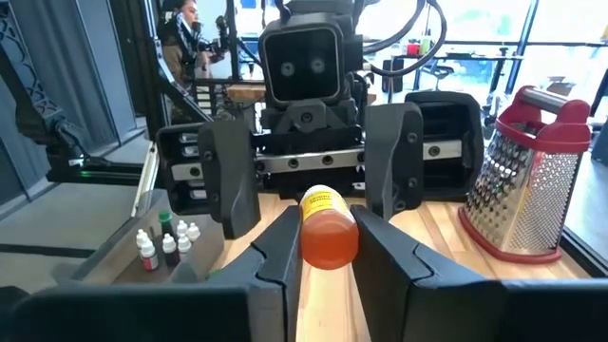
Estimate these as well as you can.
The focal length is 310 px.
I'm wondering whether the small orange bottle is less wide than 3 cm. yes
